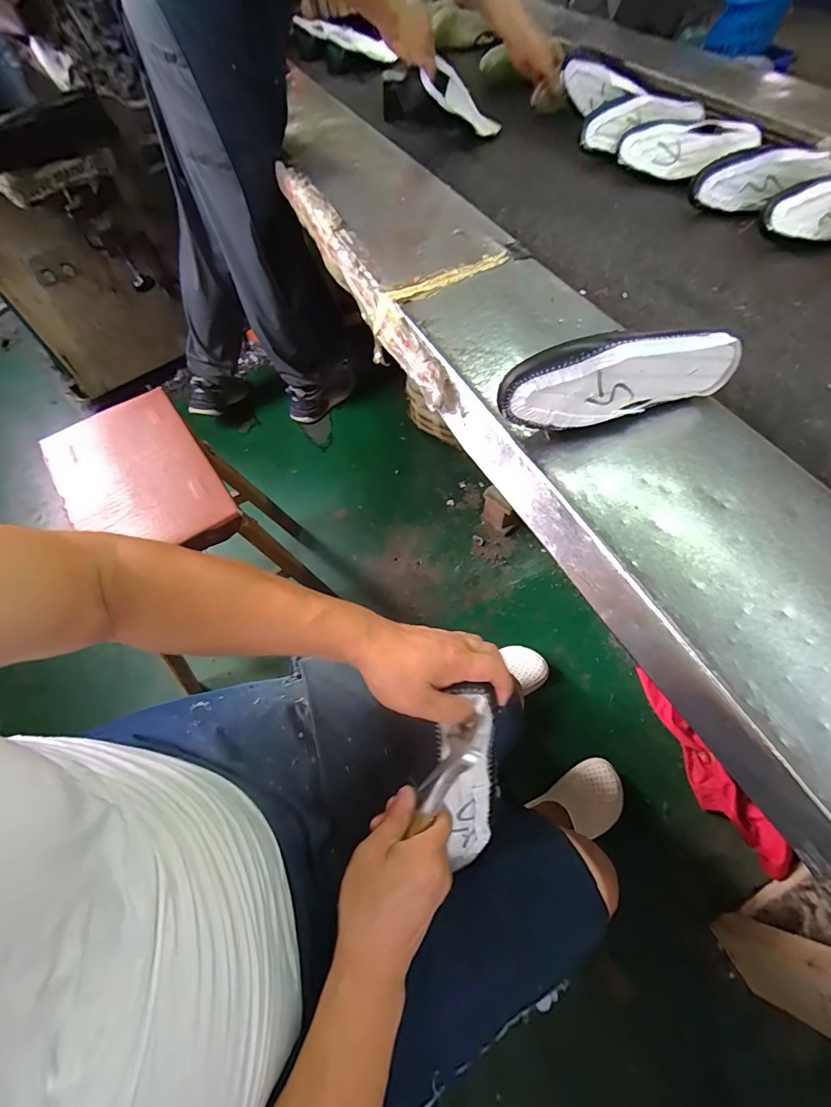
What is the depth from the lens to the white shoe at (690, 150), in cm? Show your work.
Edge pixels: (617, 152), (761, 144)
Physical span parallel to the image plane ≈ 26.5 cm
Span in pixels = sqrt((761 - 617)^2 + (152 - 144)^2) = 144 px
Focal length ≈ 440 px
Depth = focal length * physical span / span in pixels = 440 * 26.5 / 144 = 81.0 cm
